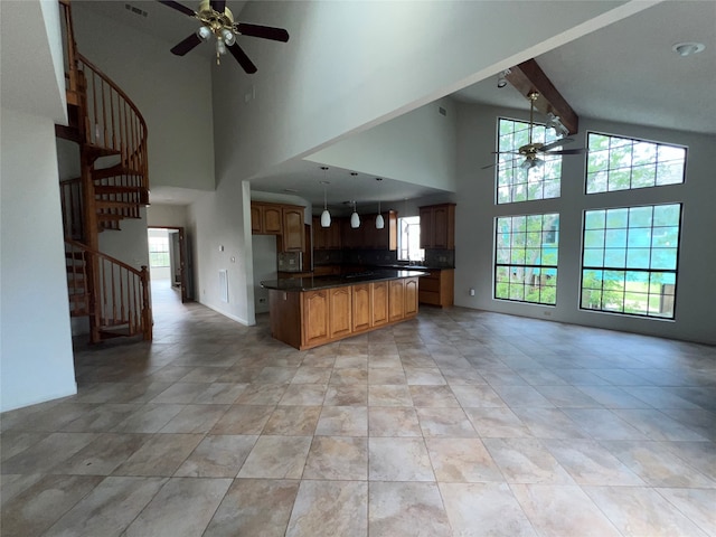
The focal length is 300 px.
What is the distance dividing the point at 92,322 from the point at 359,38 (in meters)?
5.22

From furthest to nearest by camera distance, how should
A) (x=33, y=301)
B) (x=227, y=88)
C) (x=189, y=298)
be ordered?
(x=189, y=298) > (x=227, y=88) > (x=33, y=301)

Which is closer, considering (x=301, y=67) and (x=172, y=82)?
(x=301, y=67)

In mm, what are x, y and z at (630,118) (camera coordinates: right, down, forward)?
(3783, -2089, 4152)

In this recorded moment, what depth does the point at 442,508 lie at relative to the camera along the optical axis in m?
1.64

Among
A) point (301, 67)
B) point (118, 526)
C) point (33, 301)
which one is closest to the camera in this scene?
point (118, 526)

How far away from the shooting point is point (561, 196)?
547cm

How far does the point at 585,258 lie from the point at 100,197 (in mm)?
8865

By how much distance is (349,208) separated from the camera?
945 centimetres

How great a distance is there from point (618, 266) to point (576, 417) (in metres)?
3.73

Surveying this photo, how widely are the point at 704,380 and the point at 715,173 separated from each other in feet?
9.35

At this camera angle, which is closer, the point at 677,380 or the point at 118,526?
the point at 118,526

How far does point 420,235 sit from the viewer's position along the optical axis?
25.0ft

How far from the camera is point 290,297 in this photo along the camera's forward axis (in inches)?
168

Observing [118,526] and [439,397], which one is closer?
[118,526]

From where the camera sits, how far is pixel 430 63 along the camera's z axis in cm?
227

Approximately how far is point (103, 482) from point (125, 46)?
6.80 metres

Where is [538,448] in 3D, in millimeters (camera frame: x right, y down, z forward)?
(1278, 1270, 2115)

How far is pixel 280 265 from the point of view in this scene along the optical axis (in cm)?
702

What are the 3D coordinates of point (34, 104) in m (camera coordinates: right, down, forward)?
(-2.81, -1.42, 2.59)

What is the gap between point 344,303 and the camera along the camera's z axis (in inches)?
182

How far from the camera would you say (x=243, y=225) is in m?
5.30

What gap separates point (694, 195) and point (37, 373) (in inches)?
319
